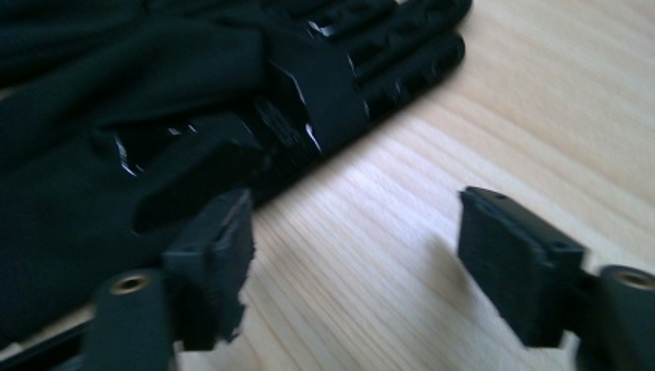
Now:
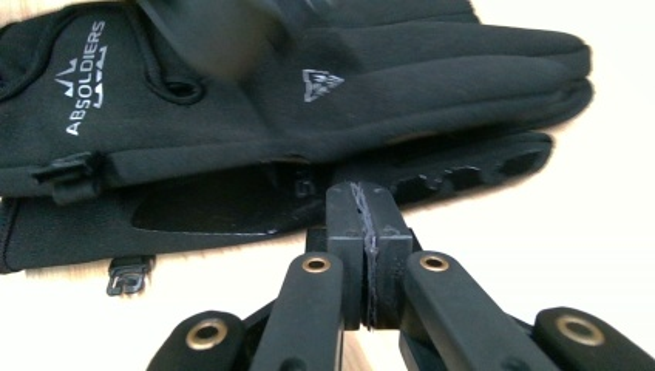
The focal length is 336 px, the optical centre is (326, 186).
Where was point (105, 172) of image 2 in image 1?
moved
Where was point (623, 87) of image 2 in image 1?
out of view
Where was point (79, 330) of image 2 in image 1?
out of view
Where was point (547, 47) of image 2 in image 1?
out of view
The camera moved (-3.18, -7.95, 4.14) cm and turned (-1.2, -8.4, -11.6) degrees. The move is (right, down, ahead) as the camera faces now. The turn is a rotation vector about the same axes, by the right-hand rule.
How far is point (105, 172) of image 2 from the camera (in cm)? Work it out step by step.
In image 1: it moved, so can't triangulate
Depth by eye ≈ 9.7 cm
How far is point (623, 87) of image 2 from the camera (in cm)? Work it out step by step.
In image 1: out of view, so can't triangulate
Depth by eye ≈ 14.2 cm
